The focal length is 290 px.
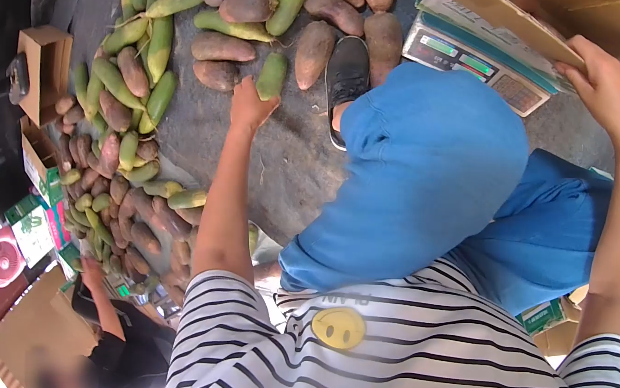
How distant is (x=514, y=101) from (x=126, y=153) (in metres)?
1.043

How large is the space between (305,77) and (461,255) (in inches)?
17.53

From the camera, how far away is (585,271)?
230mm

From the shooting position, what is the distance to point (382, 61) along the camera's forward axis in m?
0.498

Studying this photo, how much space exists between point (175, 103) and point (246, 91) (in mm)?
369

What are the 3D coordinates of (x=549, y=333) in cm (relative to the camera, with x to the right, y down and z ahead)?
(75.8, 50.0, 60.8)

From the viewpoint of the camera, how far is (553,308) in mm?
488

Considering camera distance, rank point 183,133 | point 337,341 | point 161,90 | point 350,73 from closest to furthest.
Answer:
point 337,341, point 350,73, point 161,90, point 183,133

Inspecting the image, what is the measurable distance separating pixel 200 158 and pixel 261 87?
306mm

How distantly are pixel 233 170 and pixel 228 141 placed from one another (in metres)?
0.054

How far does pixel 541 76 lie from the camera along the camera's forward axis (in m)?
0.376

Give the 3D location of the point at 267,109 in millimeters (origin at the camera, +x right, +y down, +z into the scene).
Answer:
(-77, -146, 482)

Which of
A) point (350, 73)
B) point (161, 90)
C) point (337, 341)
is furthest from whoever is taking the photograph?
point (161, 90)

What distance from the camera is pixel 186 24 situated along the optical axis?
23.84 inches

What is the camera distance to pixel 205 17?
558mm

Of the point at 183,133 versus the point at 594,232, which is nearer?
the point at 594,232

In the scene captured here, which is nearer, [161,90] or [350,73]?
[350,73]

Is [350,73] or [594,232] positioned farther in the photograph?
[350,73]

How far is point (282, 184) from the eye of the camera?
0.747m

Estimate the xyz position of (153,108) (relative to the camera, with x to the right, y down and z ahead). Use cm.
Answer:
(-44.5, -22.2, 68.3)

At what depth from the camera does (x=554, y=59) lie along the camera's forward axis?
20.2 cm

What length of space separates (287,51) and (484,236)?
0.549 meters

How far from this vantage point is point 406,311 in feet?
0.766
